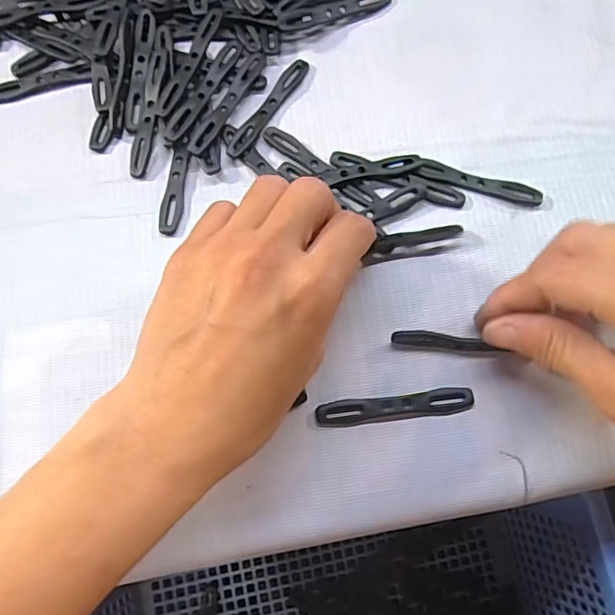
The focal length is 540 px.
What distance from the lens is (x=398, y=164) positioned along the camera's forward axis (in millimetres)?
267

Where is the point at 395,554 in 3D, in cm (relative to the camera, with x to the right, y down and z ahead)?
(6.0, 16.9, 36.8)

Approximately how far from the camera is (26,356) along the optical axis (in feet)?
0.80

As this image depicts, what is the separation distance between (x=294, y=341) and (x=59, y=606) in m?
0.11

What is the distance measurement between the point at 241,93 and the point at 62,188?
0.332 ft

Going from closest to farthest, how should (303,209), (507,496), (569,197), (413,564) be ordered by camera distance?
(303,209), (507,496), (569,197), (413,564)

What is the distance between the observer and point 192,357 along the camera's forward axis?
18.2 centimetres

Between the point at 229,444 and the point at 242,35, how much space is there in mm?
216

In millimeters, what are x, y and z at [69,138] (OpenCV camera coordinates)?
(-120, -86, 272)

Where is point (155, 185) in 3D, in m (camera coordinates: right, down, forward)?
(-0.076, -0.061, 0.268)

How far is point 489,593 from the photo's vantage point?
0.37m

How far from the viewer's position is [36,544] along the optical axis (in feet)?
0.55

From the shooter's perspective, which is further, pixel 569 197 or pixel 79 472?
pixel 569 197

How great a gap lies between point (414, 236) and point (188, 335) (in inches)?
4.89

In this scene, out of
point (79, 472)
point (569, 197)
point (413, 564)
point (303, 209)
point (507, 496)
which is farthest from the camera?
point (413, 564)

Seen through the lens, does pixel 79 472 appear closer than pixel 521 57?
Yes

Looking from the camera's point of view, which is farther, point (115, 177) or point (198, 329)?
point (115, 177)

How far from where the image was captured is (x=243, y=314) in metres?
0.18

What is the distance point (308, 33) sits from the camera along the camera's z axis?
0.29m

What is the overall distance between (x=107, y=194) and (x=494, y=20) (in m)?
0.22

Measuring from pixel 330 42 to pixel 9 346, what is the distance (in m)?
0.22

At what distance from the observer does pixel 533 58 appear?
286 millimetres

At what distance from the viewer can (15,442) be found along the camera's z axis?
9.24 inches
